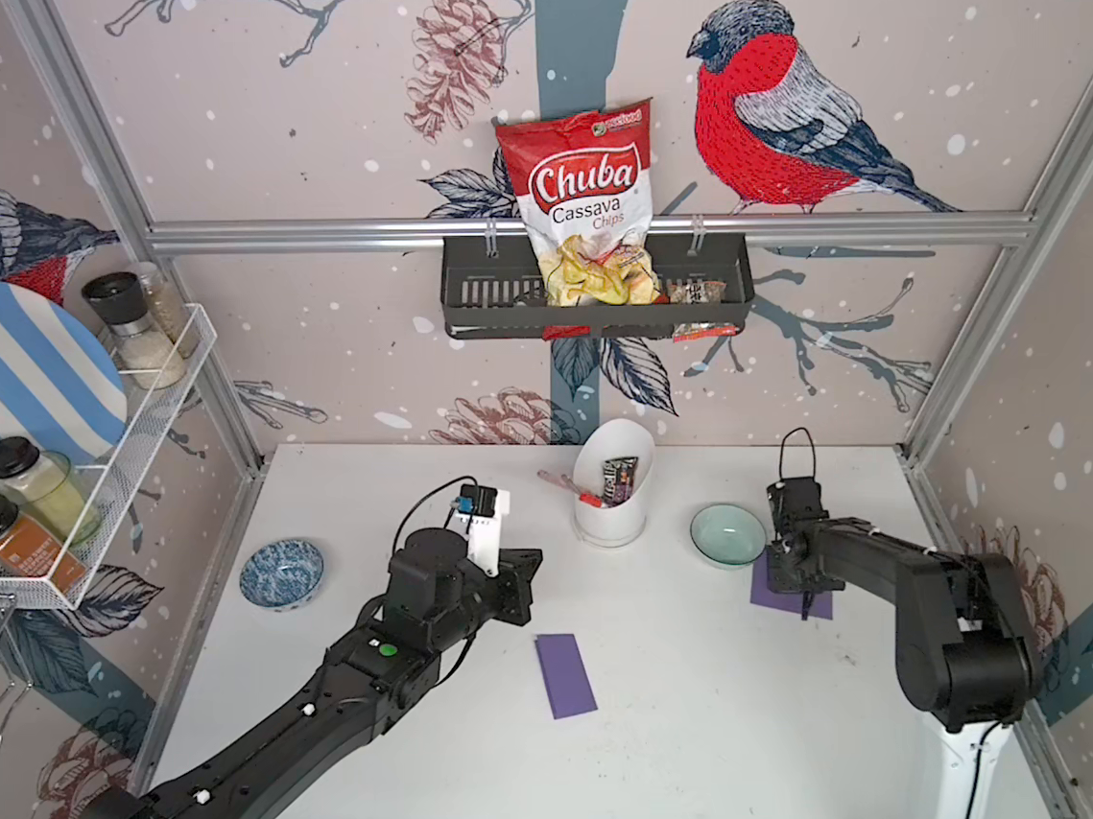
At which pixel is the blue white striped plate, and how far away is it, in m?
(41, 378), 0.746 m
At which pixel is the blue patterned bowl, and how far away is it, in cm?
(284, 574), 106.6 cm
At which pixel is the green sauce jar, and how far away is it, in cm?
(44, 486), 65.8 cm
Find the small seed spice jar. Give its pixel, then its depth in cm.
(164, 300), 86.1 cm
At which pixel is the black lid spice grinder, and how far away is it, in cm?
(117, 300), 79.6 cm
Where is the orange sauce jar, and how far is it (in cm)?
(24, 546), 62.5 cm
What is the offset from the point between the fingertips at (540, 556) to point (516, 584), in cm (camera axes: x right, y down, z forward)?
-2.3, 2.1, -10.7
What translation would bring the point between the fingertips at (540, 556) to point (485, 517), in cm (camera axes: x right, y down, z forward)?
-5.5, -4.7, -10.4
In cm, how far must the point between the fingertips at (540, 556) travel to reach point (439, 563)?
21.9
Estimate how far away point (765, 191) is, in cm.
95.0
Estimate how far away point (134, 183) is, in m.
0.90
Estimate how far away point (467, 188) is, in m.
0.94
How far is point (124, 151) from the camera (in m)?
0.88
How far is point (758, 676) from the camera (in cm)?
99.0
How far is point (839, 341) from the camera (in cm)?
114.8
